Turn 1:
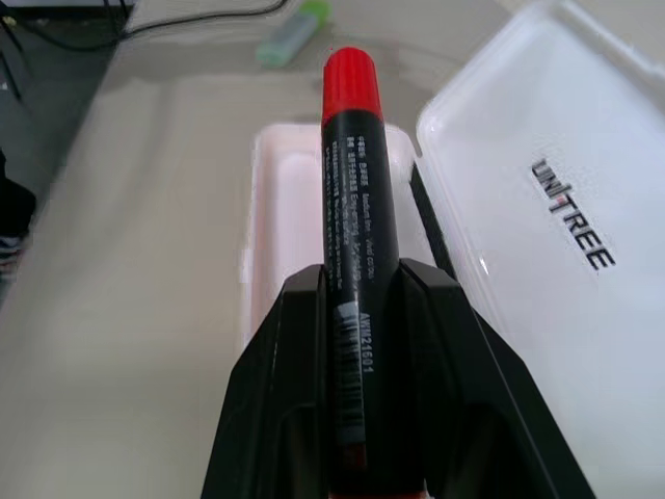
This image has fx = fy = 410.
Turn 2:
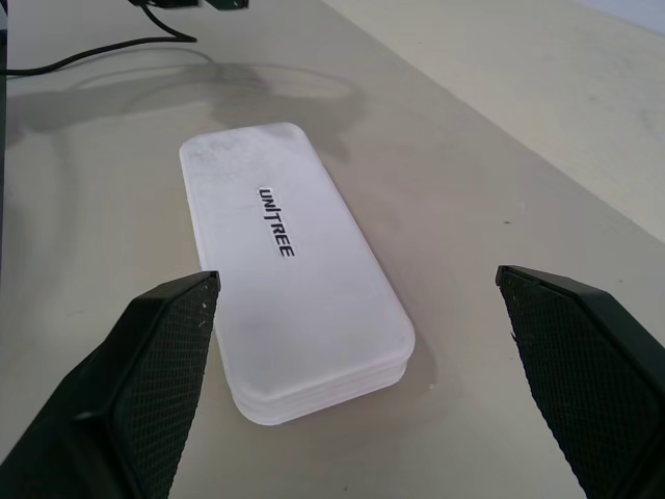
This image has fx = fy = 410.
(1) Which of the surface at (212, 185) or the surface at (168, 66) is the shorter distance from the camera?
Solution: The surface at (212, 185)
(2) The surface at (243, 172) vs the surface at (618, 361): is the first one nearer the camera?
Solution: No
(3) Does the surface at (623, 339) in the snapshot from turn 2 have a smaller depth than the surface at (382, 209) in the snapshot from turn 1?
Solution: Yes
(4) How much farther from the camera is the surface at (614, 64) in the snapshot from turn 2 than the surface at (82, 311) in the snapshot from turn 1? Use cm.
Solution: 28.2 cm
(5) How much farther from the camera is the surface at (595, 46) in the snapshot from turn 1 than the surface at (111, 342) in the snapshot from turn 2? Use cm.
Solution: 10.3 cm
